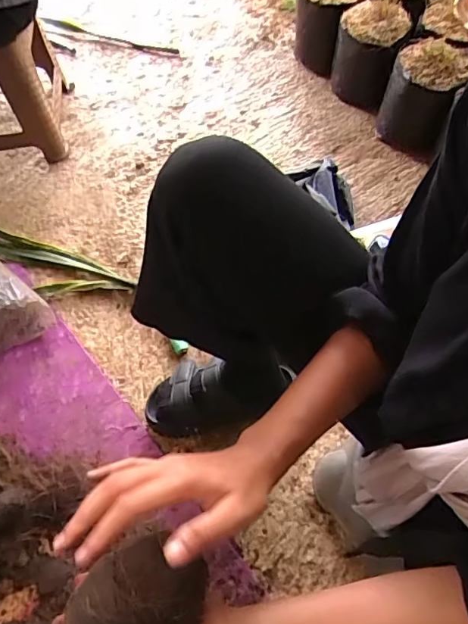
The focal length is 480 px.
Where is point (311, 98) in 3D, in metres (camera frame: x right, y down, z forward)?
(0.181, -0.500, 1.100)

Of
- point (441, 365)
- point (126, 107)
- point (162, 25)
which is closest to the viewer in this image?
point (441, 365)

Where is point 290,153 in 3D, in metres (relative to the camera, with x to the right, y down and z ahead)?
(0.122, -0.342, 1.019)

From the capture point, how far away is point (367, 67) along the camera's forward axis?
3.260ft

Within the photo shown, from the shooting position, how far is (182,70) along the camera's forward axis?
115.2 cm

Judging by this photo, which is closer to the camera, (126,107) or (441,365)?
(441,365)

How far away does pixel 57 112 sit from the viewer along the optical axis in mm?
1023

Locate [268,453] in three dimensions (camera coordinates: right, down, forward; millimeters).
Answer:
(27, 110, 375)

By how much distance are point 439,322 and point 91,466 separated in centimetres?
57.8

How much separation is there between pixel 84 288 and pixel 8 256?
16.4 centimetres

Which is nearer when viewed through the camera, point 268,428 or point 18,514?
point 268,428

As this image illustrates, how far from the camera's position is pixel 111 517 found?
0.308 metres

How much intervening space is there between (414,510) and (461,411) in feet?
0.531

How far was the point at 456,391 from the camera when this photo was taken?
1.066ft

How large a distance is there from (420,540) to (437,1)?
103.7 centimetres

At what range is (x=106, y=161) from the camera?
3.292ft

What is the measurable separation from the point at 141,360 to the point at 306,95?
737 millimetres

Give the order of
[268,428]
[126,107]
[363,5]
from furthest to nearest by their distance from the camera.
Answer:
[126,107] > [363,5] > [268,428]

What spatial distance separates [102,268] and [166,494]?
2.062 feet

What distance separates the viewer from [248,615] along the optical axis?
0.360 m

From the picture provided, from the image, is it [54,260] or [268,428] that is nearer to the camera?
[268,428]

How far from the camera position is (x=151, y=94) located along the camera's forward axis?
43.90 inches

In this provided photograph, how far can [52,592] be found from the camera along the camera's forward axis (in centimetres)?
64.3
